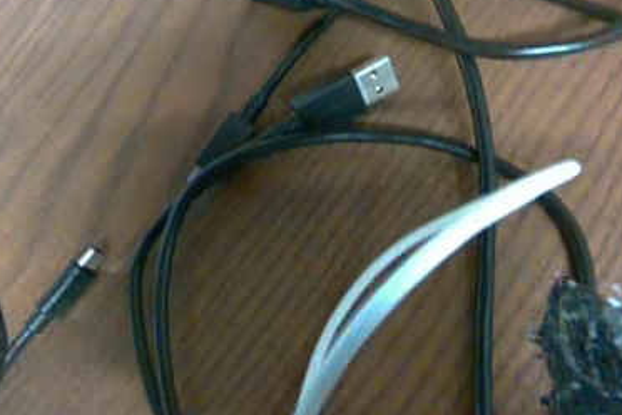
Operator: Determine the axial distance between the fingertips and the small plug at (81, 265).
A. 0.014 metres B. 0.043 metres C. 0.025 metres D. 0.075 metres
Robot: D. 0.075 metres
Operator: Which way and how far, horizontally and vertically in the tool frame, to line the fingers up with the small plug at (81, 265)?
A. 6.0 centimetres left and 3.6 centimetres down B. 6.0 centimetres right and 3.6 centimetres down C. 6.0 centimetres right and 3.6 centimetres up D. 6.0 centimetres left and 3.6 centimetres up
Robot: A. 6.0 centimetres left and 3.6 centimetres down
